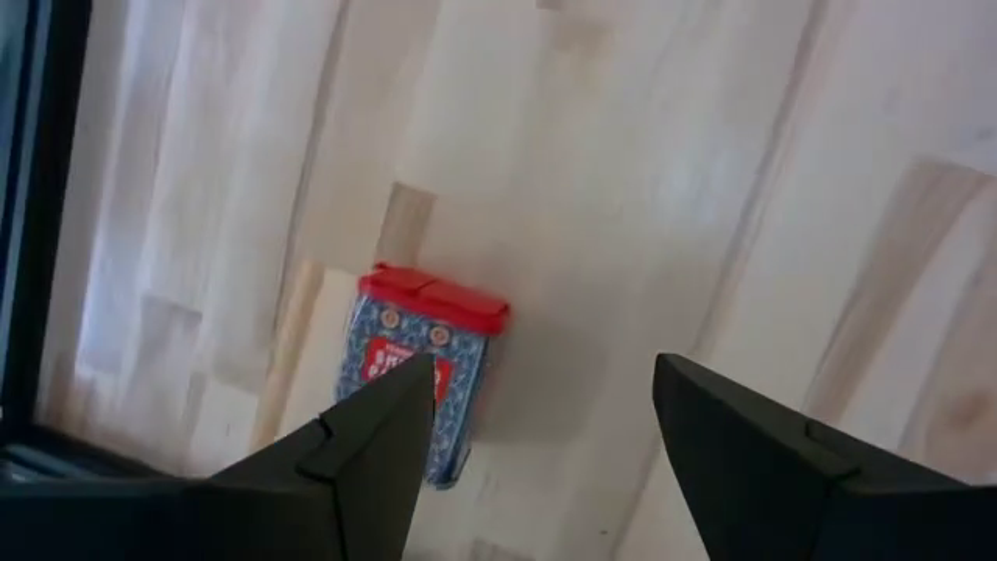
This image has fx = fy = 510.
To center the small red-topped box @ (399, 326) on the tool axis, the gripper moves 5.4 cm left and 3.3 cm down.
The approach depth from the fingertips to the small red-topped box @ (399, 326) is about 9.7 cm.
